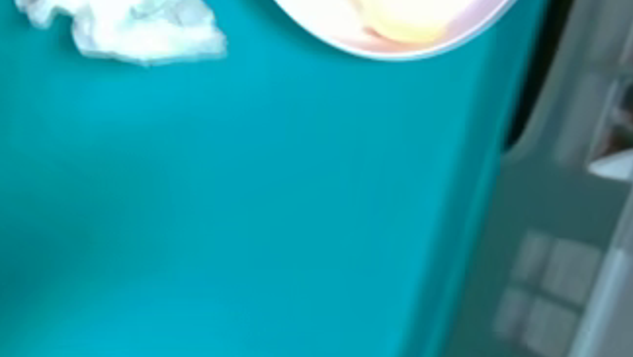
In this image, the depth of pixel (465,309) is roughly 386 mm.
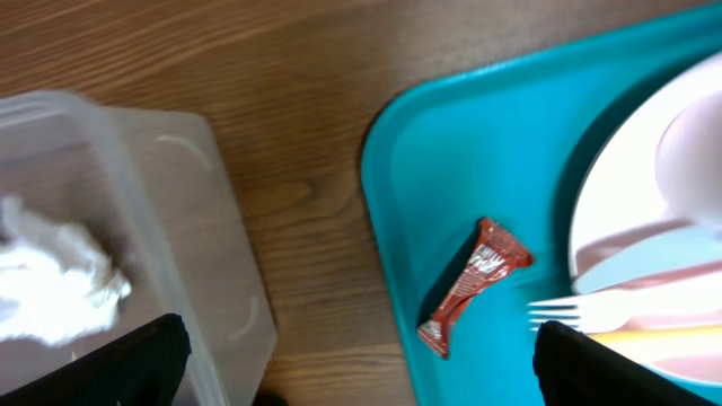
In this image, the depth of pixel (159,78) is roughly 216 mm.
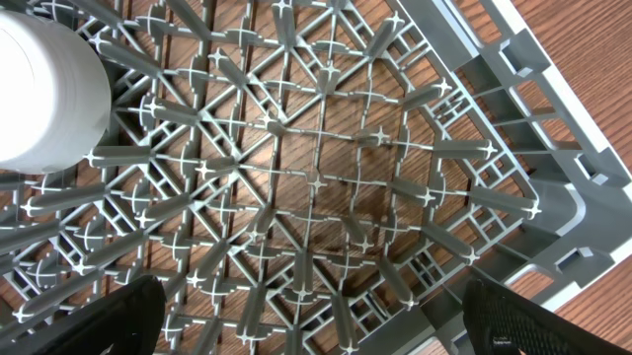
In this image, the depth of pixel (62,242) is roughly 290 mm.
